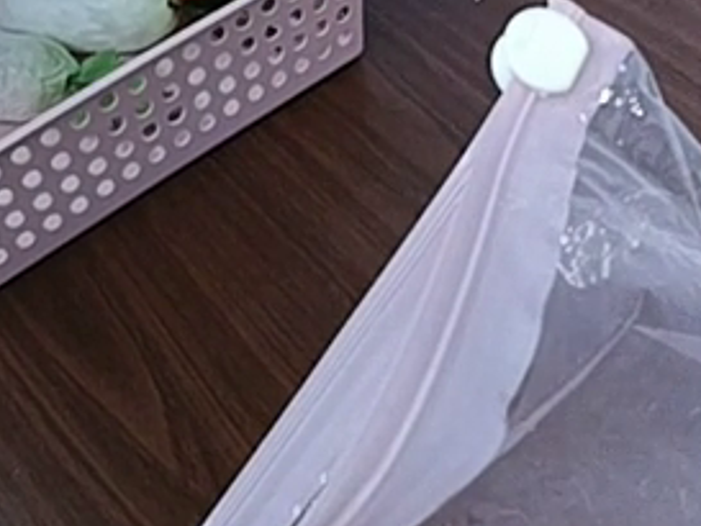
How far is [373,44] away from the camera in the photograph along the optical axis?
0.476 m

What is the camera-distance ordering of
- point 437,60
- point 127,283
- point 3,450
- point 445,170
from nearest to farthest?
point 3,450, point 127,283, point 445,170, point 437,60

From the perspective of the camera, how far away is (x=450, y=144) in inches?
16.79

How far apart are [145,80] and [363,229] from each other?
0.119 metres

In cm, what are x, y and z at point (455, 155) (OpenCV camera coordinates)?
(5.2, -5.2, 42.4)

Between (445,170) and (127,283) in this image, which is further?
(445,170)

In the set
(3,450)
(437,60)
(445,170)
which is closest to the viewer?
(3,450)

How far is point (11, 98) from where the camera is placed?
423 millimetres

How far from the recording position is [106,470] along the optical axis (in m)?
0.332

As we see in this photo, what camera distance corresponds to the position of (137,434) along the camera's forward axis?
34.2 centimetres

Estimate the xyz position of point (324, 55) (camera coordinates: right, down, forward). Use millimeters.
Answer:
(-12, -107, 443)

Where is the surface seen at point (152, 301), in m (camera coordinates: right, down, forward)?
(-0.088, 0.017, 0.381)

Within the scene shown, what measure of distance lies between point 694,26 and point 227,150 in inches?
11.10

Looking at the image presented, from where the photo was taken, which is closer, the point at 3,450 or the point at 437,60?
the point at 3,450

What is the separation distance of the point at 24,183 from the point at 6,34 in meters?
0.126

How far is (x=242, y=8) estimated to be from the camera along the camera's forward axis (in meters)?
0.378

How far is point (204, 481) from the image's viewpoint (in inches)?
12.93

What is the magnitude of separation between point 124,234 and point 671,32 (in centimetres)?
32.7

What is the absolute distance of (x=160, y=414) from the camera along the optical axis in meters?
0.346

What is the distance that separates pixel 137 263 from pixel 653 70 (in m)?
0.292

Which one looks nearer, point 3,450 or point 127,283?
point 3,450

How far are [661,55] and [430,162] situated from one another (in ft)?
0.519

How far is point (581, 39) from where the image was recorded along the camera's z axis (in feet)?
0.463
